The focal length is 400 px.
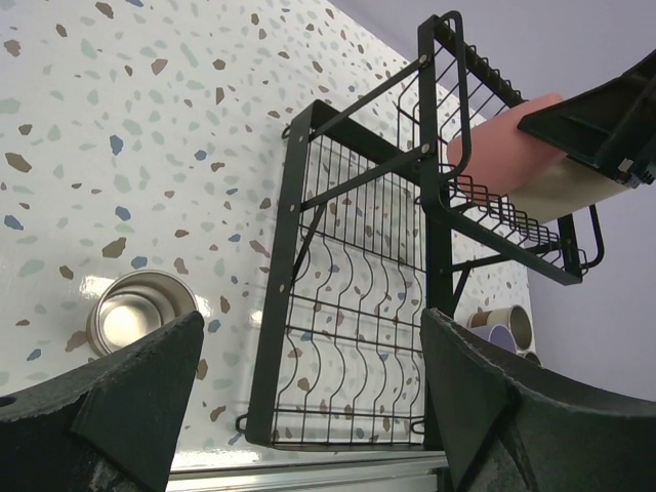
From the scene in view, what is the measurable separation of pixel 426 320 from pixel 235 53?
0.511 meters

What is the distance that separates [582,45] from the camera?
0.768 metres

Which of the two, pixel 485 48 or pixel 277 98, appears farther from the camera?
pixel 485 48

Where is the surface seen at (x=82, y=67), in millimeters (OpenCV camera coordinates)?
(-256, -185, 402)

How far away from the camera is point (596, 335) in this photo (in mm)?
812

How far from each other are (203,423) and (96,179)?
0.262 m

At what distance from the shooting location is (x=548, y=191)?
0.409m

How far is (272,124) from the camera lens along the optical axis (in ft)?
1.772

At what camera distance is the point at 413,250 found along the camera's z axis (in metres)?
0.665

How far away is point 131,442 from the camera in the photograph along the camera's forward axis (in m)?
0.091

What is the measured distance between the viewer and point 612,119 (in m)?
0.301

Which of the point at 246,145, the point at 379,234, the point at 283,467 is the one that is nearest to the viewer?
the point at 283,467

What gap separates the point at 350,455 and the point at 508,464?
465 mm

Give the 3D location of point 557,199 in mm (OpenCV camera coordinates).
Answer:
(229, -51, 408)

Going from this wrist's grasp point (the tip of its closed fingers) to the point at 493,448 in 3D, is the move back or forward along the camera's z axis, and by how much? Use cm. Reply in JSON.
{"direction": "back", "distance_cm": 6.4}

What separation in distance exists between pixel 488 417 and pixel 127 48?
507mm

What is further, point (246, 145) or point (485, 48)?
point (485, 48)

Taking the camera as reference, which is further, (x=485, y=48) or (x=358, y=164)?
(x=485, y=48)

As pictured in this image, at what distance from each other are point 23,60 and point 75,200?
0.139 m

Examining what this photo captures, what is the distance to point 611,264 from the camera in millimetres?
822

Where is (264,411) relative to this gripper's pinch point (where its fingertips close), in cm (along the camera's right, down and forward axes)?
(-5.8, 13.0, 23.2)

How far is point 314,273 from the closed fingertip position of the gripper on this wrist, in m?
0.378

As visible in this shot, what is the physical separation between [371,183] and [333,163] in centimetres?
7.7

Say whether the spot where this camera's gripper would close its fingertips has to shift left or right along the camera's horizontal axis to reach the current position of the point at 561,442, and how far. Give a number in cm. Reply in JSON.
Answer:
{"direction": "right", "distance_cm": 4.2}

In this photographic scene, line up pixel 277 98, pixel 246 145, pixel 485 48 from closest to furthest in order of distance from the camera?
pixel 246 145 → pixel 277 98 → pixel 485 48

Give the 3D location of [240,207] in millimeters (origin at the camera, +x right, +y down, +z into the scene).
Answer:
(-113, -50, 480)

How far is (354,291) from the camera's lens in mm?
562
